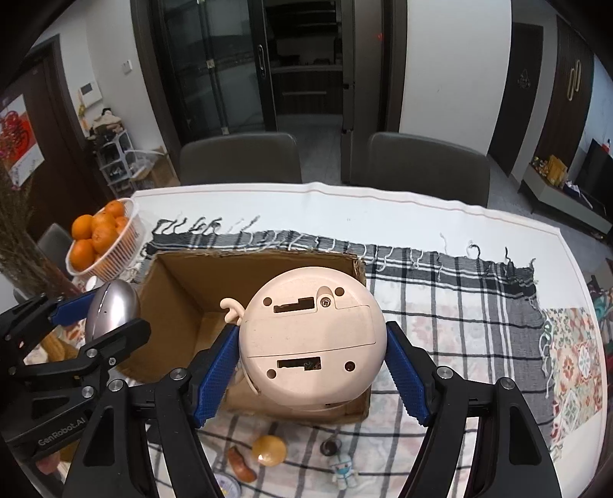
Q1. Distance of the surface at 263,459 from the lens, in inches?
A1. The distance from the camera to the surface at 263,459 is 7.6 in.

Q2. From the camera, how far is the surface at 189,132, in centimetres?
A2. Measured from the camera, the surface at 189,132 is 136.6 cm away.

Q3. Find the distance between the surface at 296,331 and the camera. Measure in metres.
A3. The camera is separated from the surface at 296,331 by 0.097 m.

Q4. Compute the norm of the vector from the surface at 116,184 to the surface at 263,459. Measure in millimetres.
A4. In the real scene, the surface at 116,184 and the surface at 263,459 are separated by 2020 mm, point to point.

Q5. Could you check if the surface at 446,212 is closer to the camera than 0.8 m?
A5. yes

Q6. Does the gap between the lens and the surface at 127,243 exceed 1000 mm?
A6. no

